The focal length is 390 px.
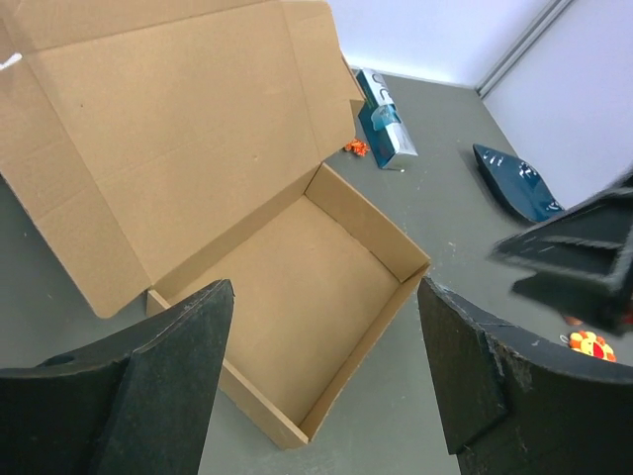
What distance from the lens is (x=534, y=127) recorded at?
85.7 cm

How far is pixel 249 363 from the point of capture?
0.39 meters

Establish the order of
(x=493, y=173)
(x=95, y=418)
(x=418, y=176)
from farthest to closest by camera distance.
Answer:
(x=493, y=173) > (x=418, y=176) > (x=95, y=418)

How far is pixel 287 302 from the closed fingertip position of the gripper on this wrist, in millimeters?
294

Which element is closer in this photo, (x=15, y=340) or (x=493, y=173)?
(x=15, y=340)

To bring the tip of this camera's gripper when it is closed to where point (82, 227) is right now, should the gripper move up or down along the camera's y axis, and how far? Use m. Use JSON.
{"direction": "up", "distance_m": 0.027}

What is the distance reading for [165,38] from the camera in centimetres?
30.7

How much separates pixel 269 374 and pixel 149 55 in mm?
305

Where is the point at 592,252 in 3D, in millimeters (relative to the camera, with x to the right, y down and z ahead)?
(169, 9, 238)

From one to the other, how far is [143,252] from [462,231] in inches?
19.15

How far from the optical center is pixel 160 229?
325 mm

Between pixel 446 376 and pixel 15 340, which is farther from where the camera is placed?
pixel 15 340

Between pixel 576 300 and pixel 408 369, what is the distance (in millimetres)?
209

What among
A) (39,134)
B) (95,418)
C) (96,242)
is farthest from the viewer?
(96,242)

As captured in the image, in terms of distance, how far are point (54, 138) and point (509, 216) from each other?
0.69 meters

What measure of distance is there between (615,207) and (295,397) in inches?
12.32

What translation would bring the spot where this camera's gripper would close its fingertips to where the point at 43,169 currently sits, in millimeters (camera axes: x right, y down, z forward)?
(-182, -64, 99)

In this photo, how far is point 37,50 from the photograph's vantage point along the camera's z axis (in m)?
0.24

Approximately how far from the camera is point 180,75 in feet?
1.06

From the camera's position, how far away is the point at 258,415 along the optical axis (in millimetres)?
339

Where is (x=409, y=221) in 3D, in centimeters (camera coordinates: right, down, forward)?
(13.4, -2.6, 58.7)

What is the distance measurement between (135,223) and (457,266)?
0.45 m

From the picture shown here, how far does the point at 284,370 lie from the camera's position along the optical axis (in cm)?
39.5

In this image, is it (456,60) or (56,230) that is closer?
(56,230)

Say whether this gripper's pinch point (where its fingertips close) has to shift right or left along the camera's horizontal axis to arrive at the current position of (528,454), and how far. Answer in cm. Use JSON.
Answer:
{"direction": "right", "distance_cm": 3.7}

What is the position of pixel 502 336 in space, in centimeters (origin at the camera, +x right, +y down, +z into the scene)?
(4.2, 2.3, 8.8)

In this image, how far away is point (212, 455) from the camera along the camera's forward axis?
0.33 meters
